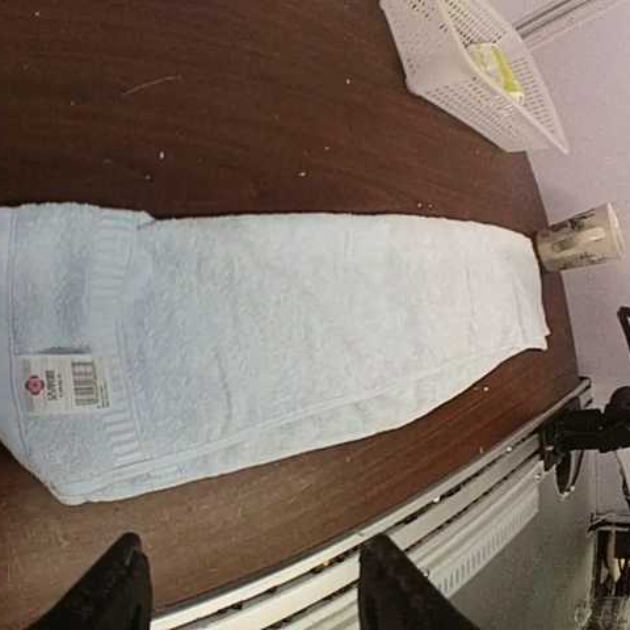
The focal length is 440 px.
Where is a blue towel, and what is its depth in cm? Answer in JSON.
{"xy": [265, 341], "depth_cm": 29.3}
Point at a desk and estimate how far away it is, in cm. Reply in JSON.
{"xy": [82, 79], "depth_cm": 25.6}
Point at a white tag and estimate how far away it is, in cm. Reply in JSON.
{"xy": [58, 385], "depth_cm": 20.7}
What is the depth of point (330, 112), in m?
0.380
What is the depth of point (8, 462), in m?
0.202
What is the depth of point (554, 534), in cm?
51.5
